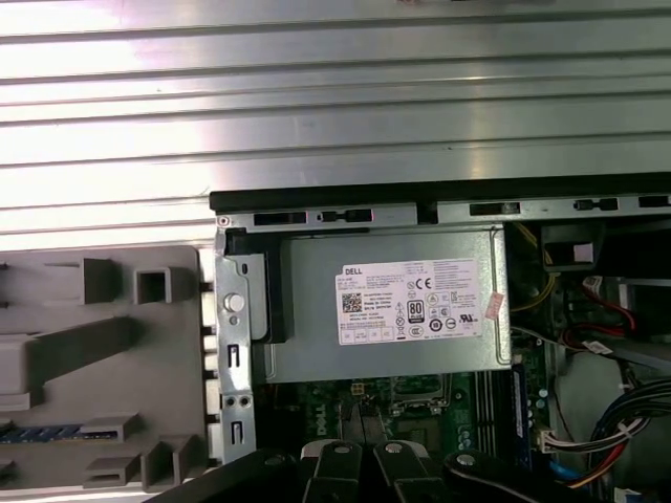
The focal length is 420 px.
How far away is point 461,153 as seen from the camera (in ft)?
1.280

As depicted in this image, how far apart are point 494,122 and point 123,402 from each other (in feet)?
1.409

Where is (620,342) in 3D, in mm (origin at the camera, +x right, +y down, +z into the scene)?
(204, 61, 294)

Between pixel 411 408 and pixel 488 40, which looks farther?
pixel 488 40

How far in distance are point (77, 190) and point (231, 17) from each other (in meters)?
0.218

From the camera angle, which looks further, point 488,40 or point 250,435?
point 488,40

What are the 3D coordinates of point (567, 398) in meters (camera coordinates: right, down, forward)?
(0.212, 0.130, 0.375)

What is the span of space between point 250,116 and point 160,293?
181 mm

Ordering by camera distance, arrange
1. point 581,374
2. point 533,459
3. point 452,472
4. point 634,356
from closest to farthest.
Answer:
point 452,472 < point 634,356 < point 533,459 < point 581,374

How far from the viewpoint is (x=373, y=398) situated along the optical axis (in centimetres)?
36.2

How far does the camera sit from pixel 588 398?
0.376 metres

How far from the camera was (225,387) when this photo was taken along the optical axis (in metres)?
0.206

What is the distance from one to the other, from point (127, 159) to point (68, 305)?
0.143m

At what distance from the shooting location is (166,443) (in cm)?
36.1

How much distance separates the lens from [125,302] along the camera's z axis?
37.3 cm

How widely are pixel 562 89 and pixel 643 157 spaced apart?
10.1 centimetres

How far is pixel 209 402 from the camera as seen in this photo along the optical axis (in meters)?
0.375

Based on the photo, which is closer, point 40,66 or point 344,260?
point 344,260

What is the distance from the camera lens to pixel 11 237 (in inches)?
14.91

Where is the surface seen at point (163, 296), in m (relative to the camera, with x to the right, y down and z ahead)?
(-0.153, 0.035, 0.365)

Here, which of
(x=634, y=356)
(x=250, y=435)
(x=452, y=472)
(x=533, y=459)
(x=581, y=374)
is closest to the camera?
(x=452, y=472)

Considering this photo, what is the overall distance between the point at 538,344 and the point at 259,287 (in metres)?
0.271

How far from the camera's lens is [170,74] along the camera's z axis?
387mm
